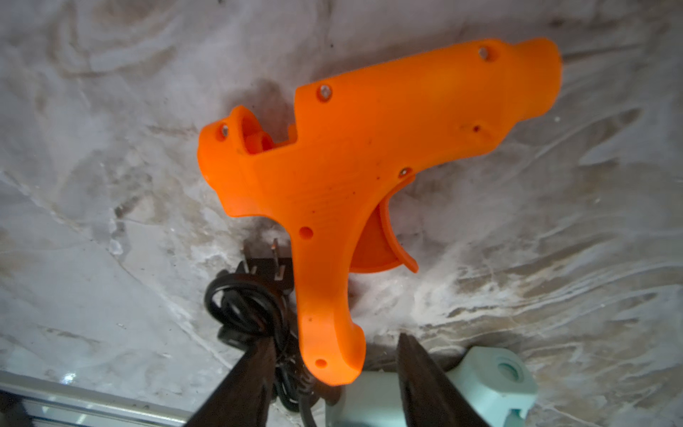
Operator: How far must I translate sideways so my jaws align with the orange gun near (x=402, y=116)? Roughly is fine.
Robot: right: 17 millimeters
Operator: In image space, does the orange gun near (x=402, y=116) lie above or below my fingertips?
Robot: above
